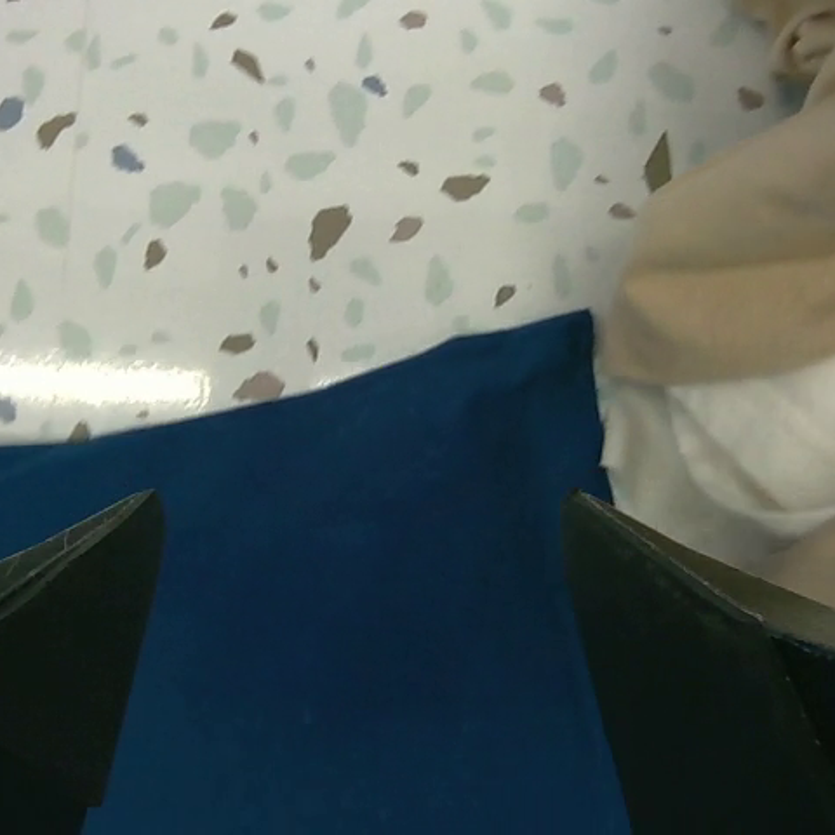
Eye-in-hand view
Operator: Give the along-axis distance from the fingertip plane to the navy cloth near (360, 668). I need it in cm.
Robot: Approximately 1.9 cm
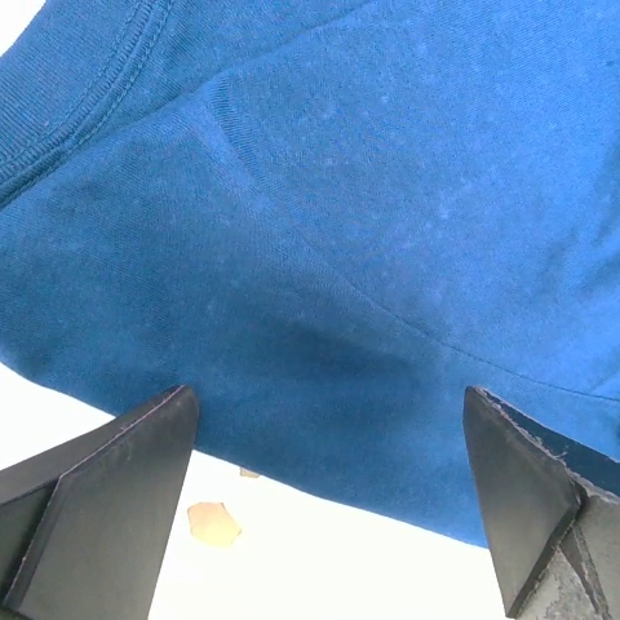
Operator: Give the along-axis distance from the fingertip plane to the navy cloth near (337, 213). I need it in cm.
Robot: Approximately 4.0 cm
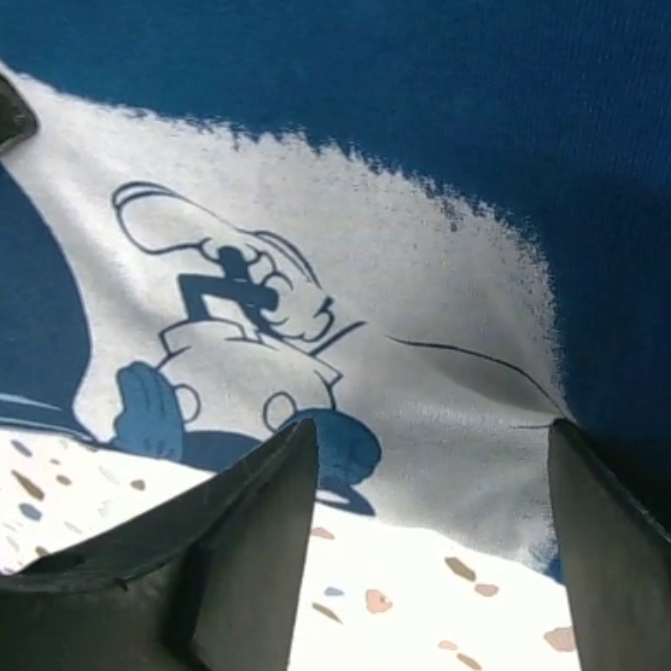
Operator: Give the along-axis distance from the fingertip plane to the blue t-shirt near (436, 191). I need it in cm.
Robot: Approximately 1.8 cm
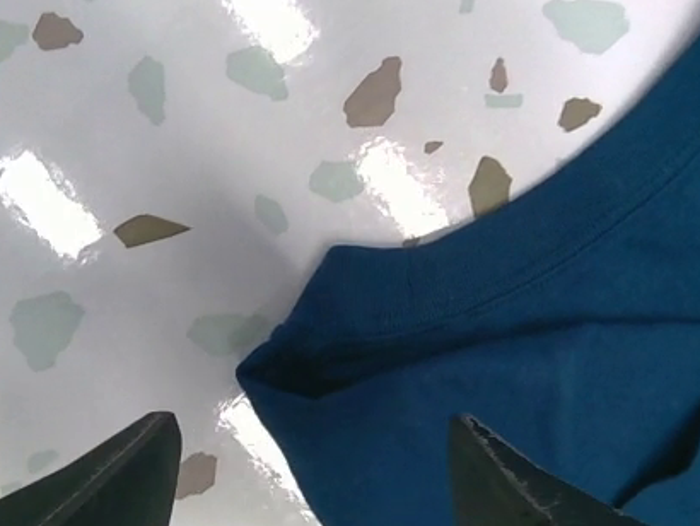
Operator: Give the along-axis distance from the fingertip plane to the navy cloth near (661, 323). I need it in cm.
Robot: Approximately 5.2 cm
